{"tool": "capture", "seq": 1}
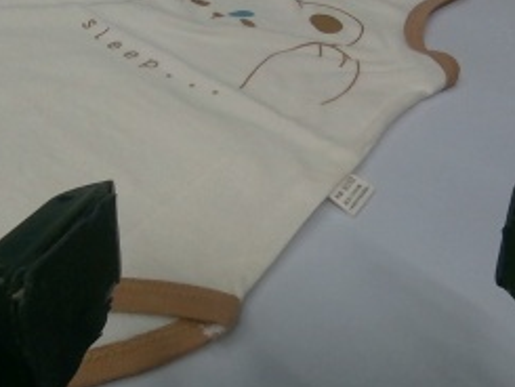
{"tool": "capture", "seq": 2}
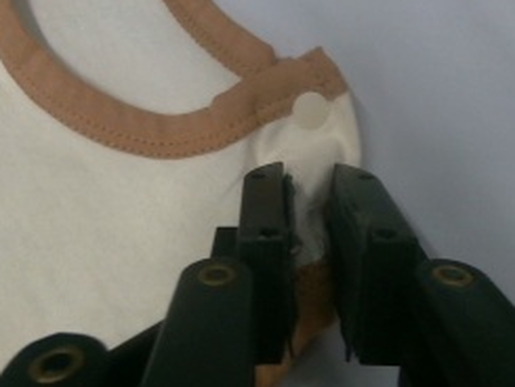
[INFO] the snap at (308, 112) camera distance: 97 mm.
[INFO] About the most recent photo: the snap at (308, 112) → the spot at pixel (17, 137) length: 76 mm.
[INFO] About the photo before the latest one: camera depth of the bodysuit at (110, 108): 214 mm.
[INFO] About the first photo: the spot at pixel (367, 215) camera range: 179 mm.
